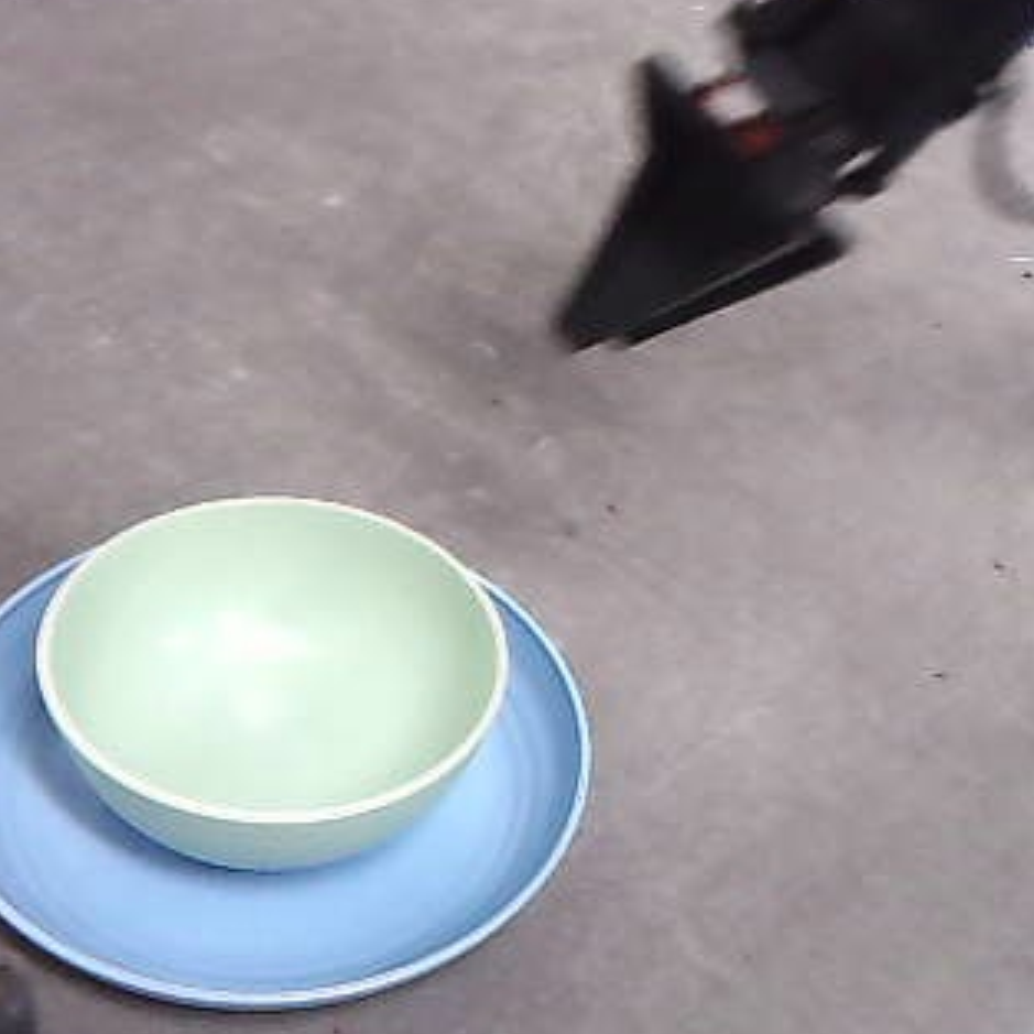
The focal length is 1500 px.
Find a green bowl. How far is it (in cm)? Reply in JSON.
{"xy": [265, 672], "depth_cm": 51.2}
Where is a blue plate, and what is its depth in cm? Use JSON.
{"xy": [150, 920], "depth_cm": 44.2}
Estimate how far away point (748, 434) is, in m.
0.676
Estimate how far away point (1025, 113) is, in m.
0.988
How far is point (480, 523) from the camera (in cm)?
60.1
